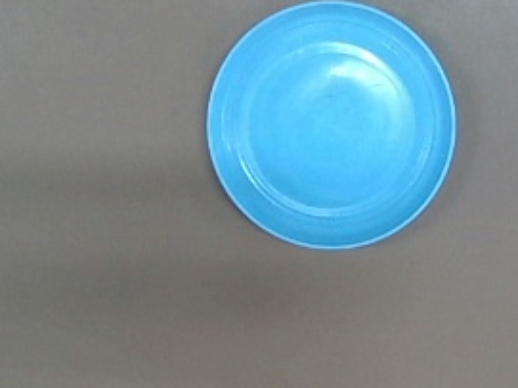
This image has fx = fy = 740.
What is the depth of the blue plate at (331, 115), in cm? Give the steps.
Real size ≈ 19.8 cm
Edge pixels: (207, 125), (455, 125)
Size in the image = 455 - 207 = 248 px
Depth = focal length · real size / size in the image = 740 · 19.8 / 248 = 59.1 cm
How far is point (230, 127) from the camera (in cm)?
59.8
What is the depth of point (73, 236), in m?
0.631
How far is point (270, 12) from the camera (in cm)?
59.8
